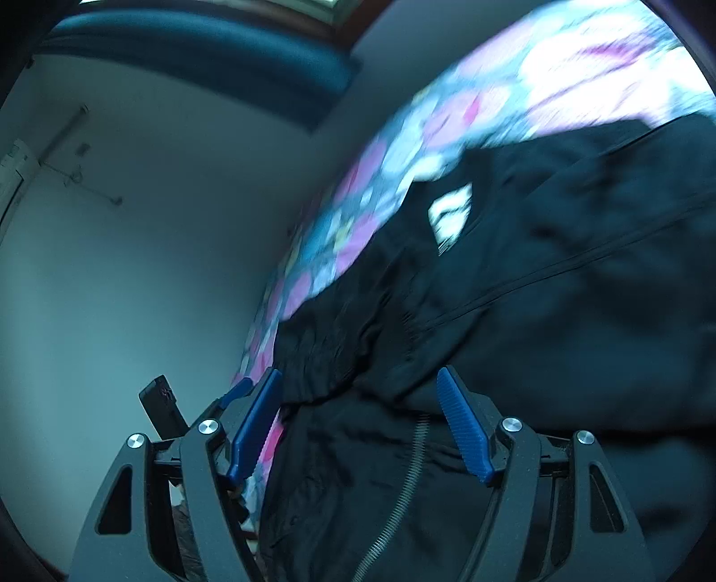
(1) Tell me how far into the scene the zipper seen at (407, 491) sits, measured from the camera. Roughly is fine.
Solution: approximately 17 cm
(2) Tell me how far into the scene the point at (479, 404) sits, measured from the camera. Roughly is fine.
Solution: approximately 8 cm
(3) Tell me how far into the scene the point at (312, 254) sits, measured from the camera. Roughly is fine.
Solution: approximately 66 cm
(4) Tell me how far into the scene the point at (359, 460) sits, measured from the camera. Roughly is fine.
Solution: approximately 23 cm
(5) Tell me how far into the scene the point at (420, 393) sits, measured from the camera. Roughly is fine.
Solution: approximately 20 cm
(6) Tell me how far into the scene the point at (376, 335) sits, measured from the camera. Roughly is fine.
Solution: approximately 29 cm
